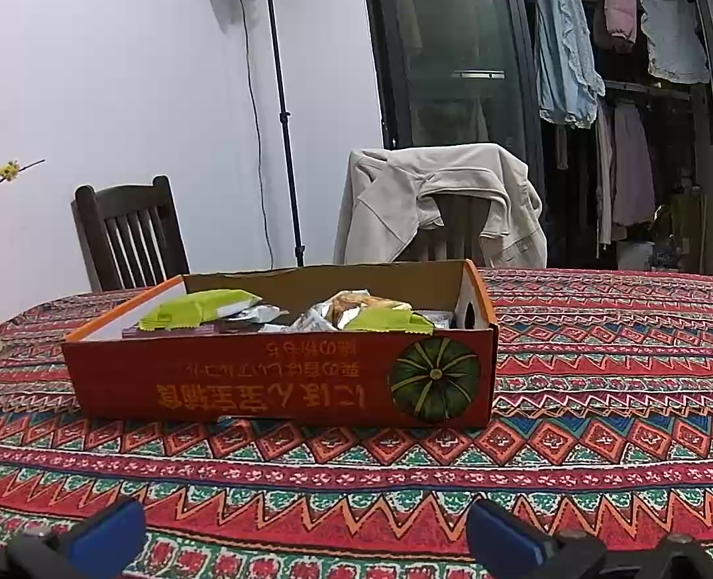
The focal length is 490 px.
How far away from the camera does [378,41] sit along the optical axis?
195.9 cm

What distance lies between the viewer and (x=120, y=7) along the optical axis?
44.36 inches

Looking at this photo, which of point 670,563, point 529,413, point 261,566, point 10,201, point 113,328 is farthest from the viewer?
point 10,201

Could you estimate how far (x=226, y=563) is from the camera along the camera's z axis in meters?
0.20

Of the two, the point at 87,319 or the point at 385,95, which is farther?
the point at 385,95

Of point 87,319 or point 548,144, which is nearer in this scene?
point 87,319

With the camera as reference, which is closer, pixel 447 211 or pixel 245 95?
pixel 447 211

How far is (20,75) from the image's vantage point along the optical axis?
78.0 cm

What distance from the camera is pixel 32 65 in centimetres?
81.2

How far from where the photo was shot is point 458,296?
1.676ft

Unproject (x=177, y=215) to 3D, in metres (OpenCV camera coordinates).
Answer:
(-0.524, -0.236, 1.403)

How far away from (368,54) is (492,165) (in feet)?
3.27

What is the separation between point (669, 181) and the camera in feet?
10.61

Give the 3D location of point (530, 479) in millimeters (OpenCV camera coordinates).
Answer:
(99, 101, 248)

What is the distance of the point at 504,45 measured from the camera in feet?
6.41

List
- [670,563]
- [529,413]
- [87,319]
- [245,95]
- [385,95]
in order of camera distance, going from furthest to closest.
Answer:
[385,95] > [245,95] > [87,319] > [529,413] > [670,563]

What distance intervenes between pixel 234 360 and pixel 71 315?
0.58 metres

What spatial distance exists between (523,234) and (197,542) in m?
1.21

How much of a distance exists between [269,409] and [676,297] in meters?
0.60

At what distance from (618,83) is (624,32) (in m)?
0.69

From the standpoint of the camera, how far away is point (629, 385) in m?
0.35

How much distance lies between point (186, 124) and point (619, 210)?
2.82 metres

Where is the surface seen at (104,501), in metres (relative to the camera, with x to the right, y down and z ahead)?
(-0.150, 0.122, 0.245)
